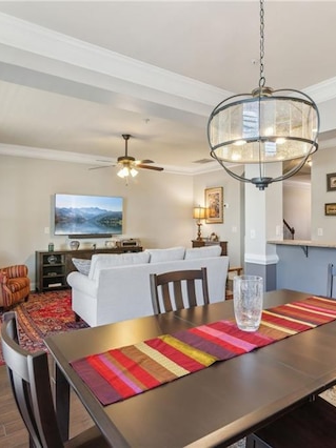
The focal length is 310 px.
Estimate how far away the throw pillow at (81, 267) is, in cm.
377.7
